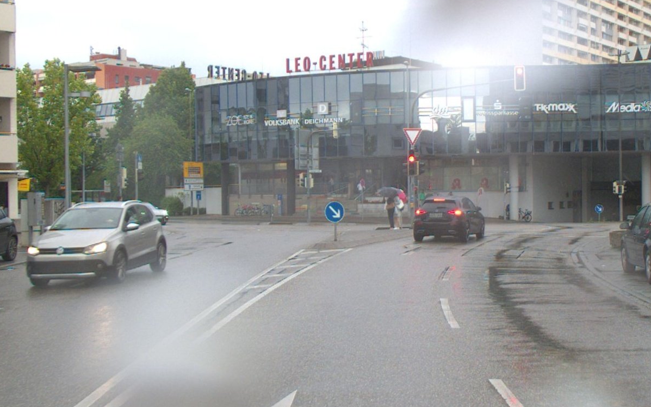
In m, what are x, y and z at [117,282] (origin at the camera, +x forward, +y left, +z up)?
(16.81, 3.90, -1.42)

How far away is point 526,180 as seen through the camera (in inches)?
3062

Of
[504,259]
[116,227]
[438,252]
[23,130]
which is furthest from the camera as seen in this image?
[23,130]

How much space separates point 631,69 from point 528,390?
6958 cm

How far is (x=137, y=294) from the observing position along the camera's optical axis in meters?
14.5

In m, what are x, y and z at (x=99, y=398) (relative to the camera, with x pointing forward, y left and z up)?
(6.79, 1.71, -1.41)

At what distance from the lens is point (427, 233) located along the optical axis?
2844 centimetres

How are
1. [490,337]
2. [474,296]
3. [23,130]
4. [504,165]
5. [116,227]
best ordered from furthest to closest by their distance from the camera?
[504,165], [23,130], [116,227], [474,296], [490,337]

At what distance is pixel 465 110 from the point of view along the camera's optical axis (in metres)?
73.0

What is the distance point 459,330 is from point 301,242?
1604 cm

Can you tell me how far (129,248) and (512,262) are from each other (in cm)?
876

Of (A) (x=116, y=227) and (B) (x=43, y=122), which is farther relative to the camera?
(B) (x=43, y=122)

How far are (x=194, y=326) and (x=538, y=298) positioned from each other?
5.76m

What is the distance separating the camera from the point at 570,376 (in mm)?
7662

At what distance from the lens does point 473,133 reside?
240 ft

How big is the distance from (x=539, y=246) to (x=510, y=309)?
14.5 metres

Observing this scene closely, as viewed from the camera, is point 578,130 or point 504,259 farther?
point 578,130

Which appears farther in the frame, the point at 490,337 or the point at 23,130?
the point at 23,130

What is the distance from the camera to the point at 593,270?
61.3 feet

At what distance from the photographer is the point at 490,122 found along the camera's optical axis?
72.9 meters

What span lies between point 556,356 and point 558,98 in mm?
67691

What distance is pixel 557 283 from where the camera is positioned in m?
15.8

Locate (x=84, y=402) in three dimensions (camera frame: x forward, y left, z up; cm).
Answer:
(674, 181, -143)
